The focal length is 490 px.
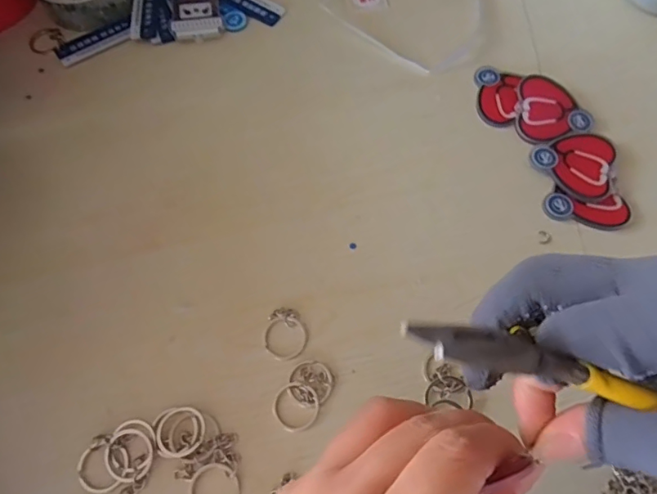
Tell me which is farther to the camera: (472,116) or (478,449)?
(472,116)

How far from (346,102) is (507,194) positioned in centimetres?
12.9

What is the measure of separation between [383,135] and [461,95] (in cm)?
6.8

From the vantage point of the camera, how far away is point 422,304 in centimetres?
28.6

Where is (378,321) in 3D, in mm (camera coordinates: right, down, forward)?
(29, 42, 283)

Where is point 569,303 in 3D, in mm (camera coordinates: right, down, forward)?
(81, 19, 166)

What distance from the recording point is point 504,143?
333 millimetres

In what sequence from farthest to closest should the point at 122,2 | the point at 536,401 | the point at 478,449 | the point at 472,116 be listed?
the point at 122,2, the point at 472,116, the point at 536,401, the point at 478,449

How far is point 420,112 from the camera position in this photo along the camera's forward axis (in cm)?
35.0

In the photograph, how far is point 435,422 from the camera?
161 millimetres

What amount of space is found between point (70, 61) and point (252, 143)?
15.9cm

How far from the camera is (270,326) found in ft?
0.92

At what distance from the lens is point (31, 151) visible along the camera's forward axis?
34.2 centimetres

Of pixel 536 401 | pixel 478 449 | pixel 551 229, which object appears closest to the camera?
pixel 478 449

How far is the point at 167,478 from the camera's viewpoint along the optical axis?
24.7 centimetres

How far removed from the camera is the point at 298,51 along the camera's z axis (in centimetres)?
37.8

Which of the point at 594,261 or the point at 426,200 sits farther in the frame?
the point at 426,200

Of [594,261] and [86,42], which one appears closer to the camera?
[594,261]

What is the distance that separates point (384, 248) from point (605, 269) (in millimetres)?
152

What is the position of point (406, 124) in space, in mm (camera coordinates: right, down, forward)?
(55, -85, 345)

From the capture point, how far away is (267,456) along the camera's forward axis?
9.94 inches

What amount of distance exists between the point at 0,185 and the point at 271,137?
0.18m

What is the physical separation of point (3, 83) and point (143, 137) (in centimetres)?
11.7
